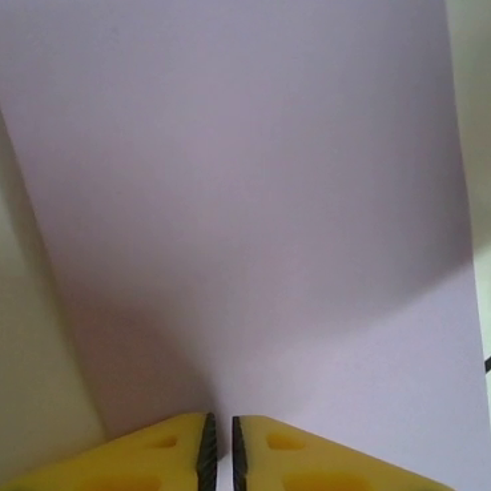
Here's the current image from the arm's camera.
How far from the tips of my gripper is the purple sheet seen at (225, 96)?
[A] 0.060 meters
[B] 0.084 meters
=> [A]
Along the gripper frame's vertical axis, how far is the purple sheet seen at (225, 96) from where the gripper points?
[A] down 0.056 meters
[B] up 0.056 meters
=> [B]
